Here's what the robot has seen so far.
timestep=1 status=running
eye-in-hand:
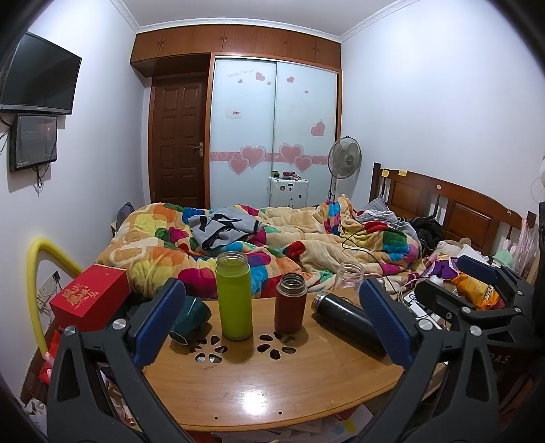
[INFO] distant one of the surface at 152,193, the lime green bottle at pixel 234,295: The surface at 152,193
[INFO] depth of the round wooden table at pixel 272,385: 27.4 centimeters
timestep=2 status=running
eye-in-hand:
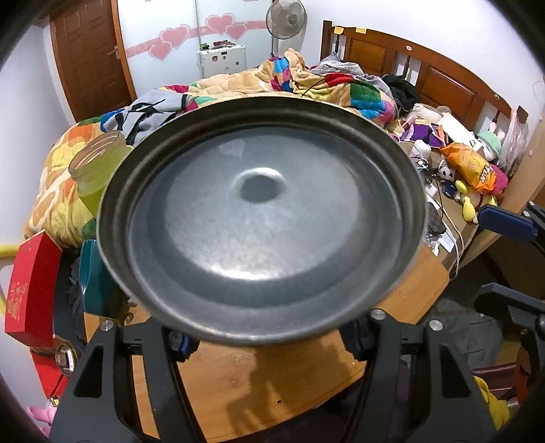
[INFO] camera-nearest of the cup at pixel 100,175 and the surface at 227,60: The cup at pixel 100,175
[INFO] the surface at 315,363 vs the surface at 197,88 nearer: The surface at 315,363
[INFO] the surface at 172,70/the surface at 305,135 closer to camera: The surface at 305,135
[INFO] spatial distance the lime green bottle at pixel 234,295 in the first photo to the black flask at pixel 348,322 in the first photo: 23.8 centimeters
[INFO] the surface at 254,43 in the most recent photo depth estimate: 155.1 centimeters
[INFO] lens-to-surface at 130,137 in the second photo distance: 53.8 centimeters
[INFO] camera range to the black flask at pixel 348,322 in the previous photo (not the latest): 37.6 centimeters
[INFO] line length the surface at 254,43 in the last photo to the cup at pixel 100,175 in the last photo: 227.2 centimeters
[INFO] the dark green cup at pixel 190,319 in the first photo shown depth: 35.5 centimeters
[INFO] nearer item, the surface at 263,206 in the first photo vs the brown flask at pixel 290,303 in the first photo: The brown flask at pixel 290,303 in the first photo
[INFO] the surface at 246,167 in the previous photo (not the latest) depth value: 230.5 centimeters
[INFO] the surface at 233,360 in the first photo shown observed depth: 32.3 centimeters
